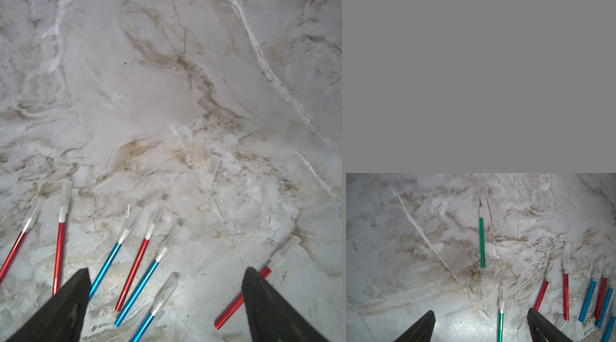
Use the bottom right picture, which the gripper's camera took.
Which direction along each gripper axis, and how far, to get the fingertips on the bare green knife at (481, 238)? Measure in inches.
0.2 to the right / 1.5 up / 4.9 forward
